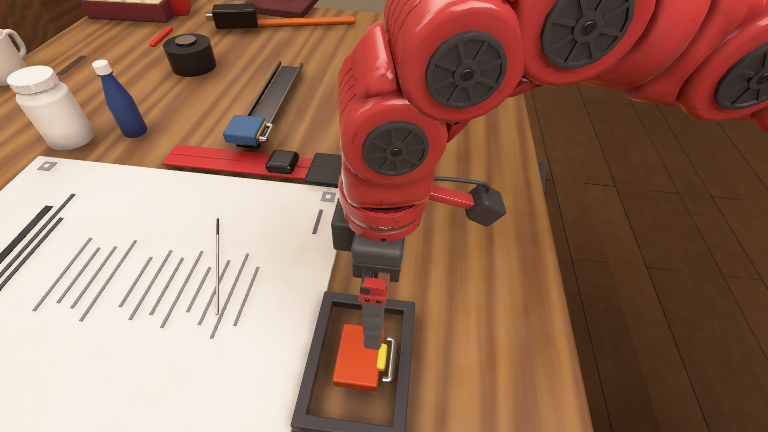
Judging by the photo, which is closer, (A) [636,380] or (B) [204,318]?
(B) [204,318]

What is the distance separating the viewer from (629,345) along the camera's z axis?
1.311 m

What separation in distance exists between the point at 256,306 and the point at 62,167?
1.526ft

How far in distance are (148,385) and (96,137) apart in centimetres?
53.4

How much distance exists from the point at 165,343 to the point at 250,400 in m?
0.134

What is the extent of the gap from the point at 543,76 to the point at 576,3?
3.6cm

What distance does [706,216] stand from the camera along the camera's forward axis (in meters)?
1.712

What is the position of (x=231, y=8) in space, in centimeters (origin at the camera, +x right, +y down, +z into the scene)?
(-39.6, -53.9, 104.3)

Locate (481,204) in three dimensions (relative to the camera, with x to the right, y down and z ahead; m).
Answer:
(0.074, -0.009, 0.303)

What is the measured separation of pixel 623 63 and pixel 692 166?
86.81 inches

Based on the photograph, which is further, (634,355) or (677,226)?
(677,226)

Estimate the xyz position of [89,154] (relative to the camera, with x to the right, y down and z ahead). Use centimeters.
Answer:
(-53.3, -11.1, 72.6)

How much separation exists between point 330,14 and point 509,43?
1.121 metres

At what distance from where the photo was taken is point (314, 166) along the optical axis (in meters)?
0.698

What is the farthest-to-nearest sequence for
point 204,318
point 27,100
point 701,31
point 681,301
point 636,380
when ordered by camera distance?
point 681,301
point 636,380
point 27,100
point 204,318
point 701,31

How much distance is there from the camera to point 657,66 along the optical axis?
20.8 cm

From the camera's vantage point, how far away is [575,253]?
1.557 metres

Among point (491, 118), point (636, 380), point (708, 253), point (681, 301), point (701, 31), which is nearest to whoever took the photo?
point (701, 31)

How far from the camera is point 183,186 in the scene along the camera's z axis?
2.190 feet

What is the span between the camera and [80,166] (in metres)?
0.692

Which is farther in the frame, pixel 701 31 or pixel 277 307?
pixel 277 307

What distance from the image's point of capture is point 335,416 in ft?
1.464

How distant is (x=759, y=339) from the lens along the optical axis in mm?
1339
